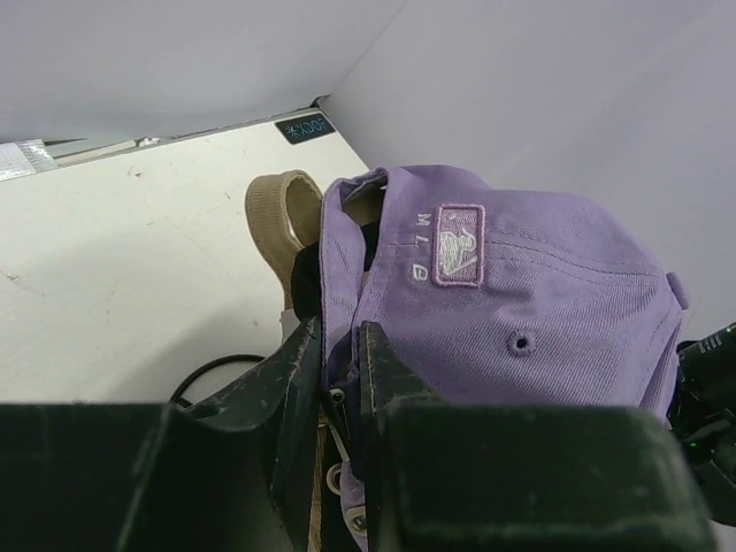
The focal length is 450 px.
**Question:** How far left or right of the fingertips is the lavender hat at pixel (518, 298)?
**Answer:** Right by 5.7cm

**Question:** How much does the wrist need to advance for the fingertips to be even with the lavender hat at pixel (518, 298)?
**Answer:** Approximately 0.8cm

